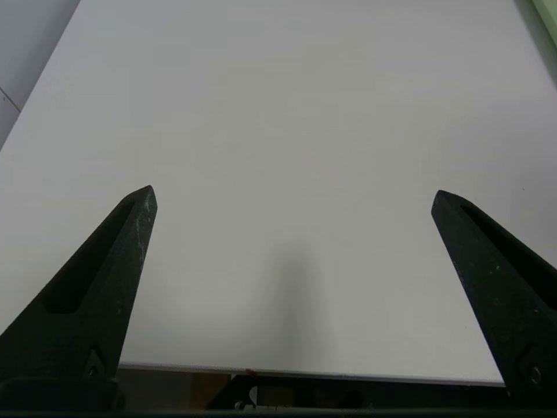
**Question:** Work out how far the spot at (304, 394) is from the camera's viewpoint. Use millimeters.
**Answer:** The depth is 194 mm.

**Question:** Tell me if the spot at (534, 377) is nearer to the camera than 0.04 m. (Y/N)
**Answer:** N

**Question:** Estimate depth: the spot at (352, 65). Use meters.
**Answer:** 0.304 m.

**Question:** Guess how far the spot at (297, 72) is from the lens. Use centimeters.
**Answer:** Roughly 30.3 cm.

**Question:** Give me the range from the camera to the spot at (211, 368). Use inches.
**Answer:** Maybe 7.5 in.

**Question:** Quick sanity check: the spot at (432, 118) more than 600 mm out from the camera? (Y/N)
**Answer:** N

